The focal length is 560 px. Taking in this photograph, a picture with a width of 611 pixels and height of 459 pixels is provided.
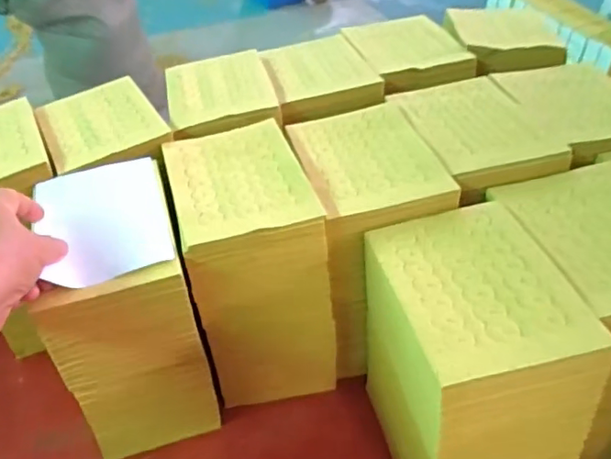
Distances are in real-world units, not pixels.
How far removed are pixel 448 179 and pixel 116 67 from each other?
6.245 feet

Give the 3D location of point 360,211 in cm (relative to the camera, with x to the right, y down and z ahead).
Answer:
(4.5, -1.4, 47.4)

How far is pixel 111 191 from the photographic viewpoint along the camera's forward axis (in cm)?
49.2

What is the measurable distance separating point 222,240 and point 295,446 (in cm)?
21.7

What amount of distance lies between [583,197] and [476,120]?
128mm

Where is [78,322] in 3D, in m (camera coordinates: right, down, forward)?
(-0.174, 0.071, 0.410)

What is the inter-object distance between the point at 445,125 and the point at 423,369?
0.888ft

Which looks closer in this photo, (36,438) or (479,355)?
(479,355)

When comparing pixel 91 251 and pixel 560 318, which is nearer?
pixel 560 318

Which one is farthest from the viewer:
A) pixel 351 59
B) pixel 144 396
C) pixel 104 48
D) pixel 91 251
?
pixel 104 48

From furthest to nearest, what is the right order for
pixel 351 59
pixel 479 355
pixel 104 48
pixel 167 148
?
pixel 104 48 > pixel 351 59 > pixel 167 148 > pixel 479 355

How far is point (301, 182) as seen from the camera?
48.6 cm

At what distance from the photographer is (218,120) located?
1.868 feet

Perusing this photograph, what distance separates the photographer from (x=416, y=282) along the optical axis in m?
0.426

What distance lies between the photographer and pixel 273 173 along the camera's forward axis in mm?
502

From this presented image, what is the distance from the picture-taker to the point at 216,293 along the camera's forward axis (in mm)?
464

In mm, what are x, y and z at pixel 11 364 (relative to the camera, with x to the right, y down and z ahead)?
(-323, 149, 579)

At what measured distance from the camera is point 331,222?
472 mm

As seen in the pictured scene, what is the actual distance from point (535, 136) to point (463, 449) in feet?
0.964

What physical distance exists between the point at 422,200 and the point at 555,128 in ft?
0.558

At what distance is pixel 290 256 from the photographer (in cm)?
46.1

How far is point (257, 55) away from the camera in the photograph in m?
0.681
